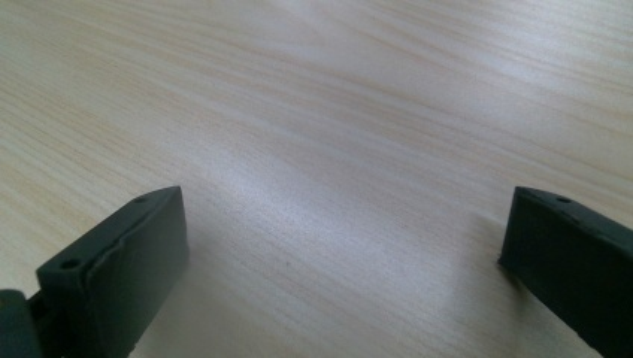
From the lens, the spot at (x=542, y=32) is about 14 cm away.
Of the two, the spot at (x=580, y=91) and the spot at (x=553, y=339), the one nearest the camera is the spot at (x=553, y=339).
The distance from the camera to the spot at (x=572, y=158) is 11 cm.
